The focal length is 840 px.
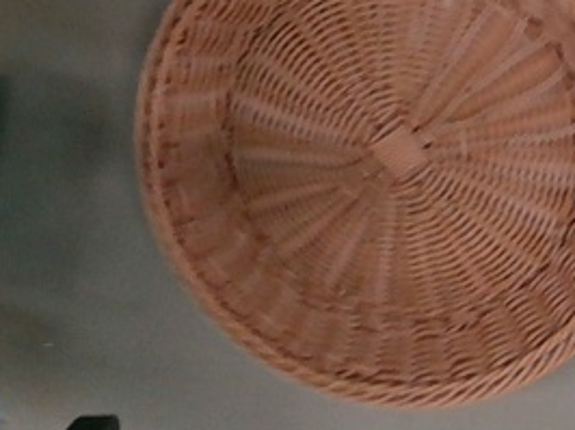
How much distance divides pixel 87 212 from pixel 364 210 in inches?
7.67

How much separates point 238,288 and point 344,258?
6.6 cm

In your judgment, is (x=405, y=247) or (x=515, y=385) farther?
(x=405, y=247)

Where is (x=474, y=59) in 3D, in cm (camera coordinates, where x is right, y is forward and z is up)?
(10.5, 45.9, 8.8)

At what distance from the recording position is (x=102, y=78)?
21.91 inches

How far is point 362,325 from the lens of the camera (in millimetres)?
529

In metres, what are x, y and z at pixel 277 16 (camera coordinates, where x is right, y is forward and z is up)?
(-0.005, 0.488, 0.115)

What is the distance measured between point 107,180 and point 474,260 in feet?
0.813

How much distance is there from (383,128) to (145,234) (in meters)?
0.186

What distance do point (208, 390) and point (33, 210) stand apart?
17.0 centimetres

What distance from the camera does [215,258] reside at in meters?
0.524

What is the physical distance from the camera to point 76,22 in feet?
1.803

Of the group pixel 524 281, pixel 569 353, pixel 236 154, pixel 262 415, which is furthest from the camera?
pixel 262 415

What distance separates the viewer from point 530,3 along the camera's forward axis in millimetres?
429

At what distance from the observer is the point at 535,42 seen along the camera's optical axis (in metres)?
0.444

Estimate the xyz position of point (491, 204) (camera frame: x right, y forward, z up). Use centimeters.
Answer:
(12.0, 48.3, 0.6)

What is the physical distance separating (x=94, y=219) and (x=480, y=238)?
0.858 feet

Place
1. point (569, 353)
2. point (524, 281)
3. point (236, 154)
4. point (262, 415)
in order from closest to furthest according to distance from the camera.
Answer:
point (569, 353), point (524, 281), point (236, 154), point (262, 415)

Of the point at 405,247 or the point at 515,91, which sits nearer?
the point at 515,91

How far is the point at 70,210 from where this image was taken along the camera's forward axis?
59.6 cm

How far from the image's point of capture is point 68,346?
63.4cm

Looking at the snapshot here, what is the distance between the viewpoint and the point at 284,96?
50.7 centimetres

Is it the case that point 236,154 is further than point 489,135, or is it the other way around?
point 236,154
